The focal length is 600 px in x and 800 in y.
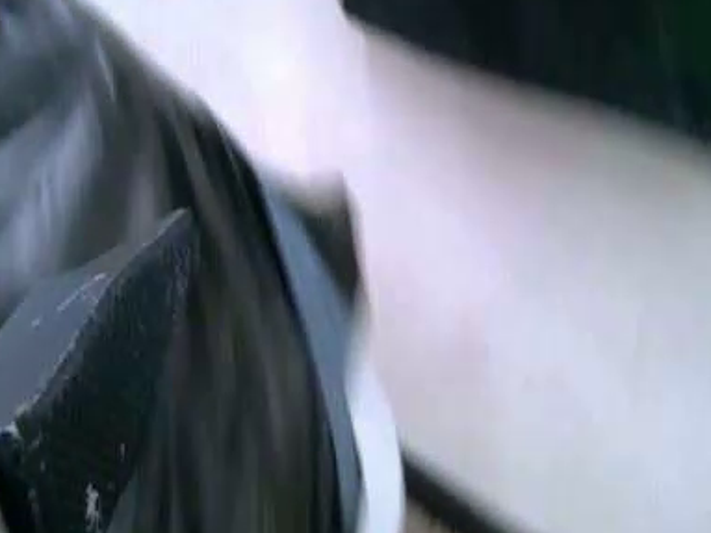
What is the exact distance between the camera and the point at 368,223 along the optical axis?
1.777ft

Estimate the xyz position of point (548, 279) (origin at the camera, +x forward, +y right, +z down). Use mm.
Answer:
(446, 145, 7)

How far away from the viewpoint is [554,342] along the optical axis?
0.466 m

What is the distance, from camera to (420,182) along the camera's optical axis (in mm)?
485

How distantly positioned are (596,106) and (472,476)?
0.341 m

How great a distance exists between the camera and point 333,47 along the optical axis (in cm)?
48.6

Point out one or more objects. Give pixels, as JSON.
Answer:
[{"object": "bag", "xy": [78, 216]}]

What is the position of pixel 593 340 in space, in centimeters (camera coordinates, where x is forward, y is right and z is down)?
(44.2, 17.7, 4.1)

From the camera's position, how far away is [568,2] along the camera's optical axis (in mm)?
317

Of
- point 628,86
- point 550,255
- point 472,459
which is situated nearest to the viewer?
point 628,86

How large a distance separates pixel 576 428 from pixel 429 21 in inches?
10.81

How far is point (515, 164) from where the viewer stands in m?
0.427

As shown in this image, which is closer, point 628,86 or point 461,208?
point 628,86

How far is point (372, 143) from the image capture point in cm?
50.3

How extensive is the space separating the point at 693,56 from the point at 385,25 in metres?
0.192

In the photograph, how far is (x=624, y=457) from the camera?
465mm

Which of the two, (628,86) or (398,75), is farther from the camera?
(398,75)

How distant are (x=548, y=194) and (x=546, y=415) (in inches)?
6.15
